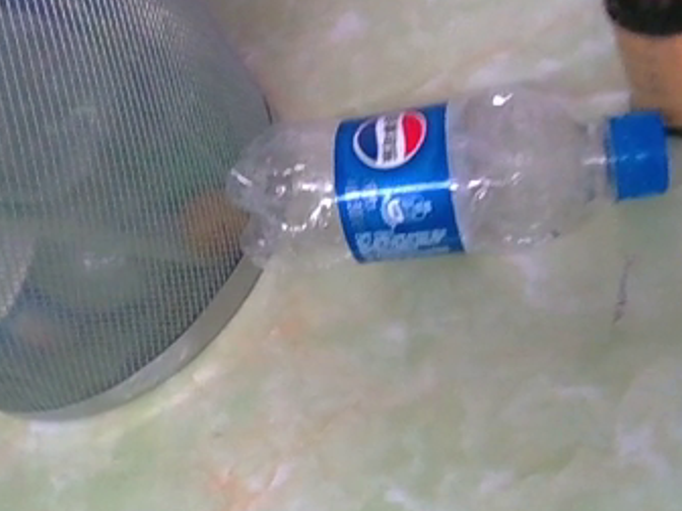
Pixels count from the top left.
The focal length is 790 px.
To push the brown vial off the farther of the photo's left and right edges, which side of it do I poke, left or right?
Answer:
right
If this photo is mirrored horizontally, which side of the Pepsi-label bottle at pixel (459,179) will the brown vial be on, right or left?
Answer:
left
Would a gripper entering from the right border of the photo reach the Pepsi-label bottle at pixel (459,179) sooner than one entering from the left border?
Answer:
yes
